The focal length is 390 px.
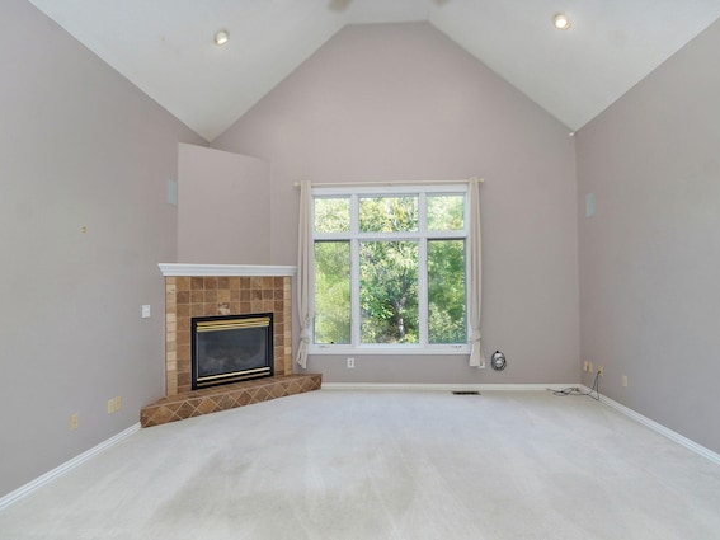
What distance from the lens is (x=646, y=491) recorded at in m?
2.34

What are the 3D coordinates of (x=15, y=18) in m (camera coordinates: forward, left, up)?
(2.42, 2.12, 1.55)

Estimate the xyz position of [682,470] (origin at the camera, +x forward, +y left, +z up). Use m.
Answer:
(2.58, -2.14, -1.33)

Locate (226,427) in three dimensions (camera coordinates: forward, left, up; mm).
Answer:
(3458, 1175, -1387)

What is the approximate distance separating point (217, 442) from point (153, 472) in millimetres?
531

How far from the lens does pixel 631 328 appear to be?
3.66 metres

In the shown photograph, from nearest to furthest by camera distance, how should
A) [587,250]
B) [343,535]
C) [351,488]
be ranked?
[343,535] → [351,488] → [587,250]

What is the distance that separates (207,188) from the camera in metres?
4.32

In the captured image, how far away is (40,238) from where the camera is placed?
2.59 meters

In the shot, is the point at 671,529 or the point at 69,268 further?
the point at 69,268

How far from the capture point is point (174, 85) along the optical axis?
382 cm

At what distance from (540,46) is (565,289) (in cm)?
263

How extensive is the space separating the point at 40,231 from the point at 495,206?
430cm

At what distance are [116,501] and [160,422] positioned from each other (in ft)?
4.38

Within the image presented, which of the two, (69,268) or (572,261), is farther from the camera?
(572,261)

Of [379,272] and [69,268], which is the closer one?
[69,268]

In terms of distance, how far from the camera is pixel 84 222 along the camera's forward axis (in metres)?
2.96

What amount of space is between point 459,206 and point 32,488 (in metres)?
4.55

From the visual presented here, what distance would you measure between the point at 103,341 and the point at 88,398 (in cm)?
43

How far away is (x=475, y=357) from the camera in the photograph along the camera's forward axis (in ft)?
14.9

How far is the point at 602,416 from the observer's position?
3661mm

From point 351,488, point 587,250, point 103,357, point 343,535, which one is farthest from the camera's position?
point 587,250

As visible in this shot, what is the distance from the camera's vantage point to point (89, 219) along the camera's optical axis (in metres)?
3.01
